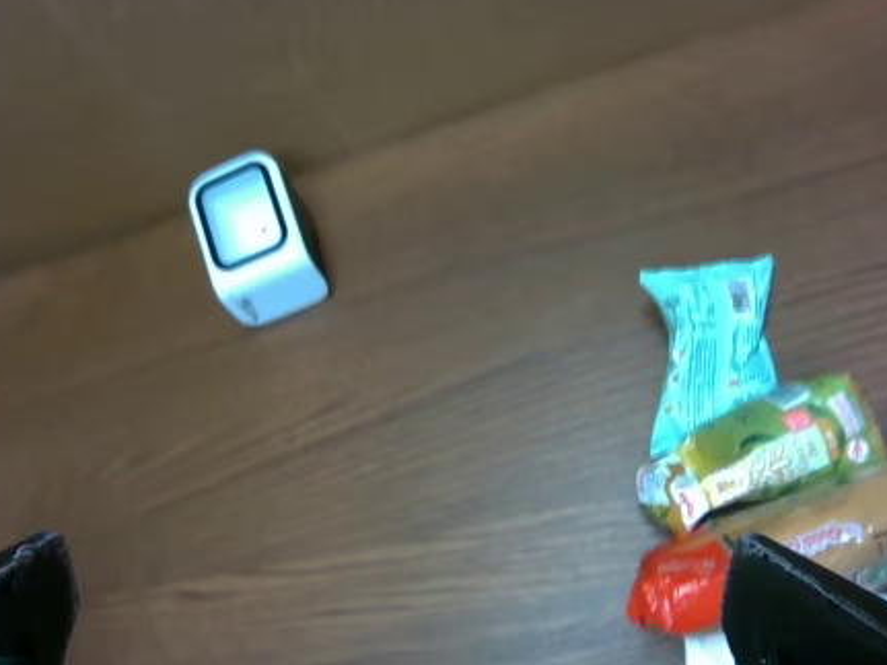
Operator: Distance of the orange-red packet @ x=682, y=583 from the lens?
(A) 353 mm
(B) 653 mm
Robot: (A) 353 mm
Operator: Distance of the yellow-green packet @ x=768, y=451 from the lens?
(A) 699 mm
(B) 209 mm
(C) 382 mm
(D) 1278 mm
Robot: (C) 382 mm
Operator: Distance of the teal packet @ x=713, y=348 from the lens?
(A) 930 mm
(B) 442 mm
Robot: (B) 442 mm
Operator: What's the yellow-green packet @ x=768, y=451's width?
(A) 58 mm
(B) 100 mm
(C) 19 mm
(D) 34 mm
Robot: (A) 58 mm
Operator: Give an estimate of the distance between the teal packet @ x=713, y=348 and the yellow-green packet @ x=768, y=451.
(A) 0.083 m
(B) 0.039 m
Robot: (A) 0.083 m
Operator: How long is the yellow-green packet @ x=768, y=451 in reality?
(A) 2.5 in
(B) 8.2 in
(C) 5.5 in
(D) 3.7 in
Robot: (C) 5.5 in
